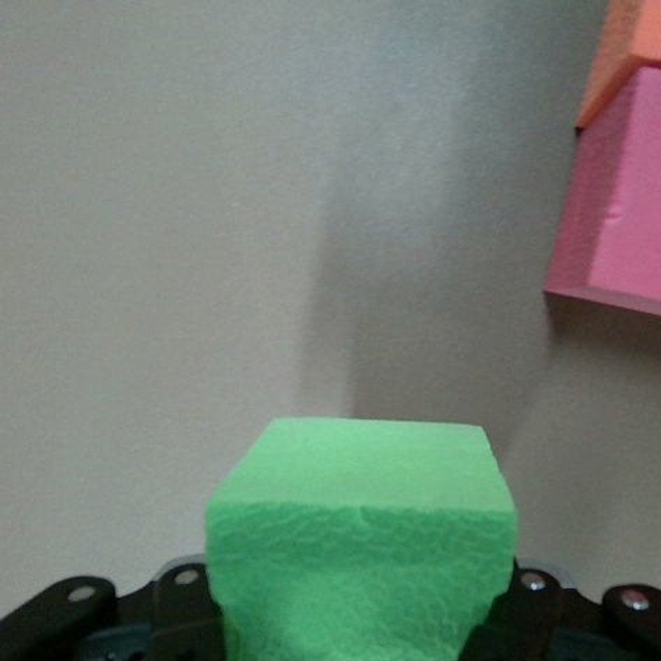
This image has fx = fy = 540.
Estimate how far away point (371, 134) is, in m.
0.205
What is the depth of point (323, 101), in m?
0.205
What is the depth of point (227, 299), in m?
0.212
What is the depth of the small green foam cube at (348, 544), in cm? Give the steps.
Real span ~ 5.7 cm
Edges: (207, 544), (513, 544)
Span in pixels = 513 - 207 = 306 px
Depth = focal length * real span / span in pixels = 540 * 5.7 / 306 = 10.1 cm
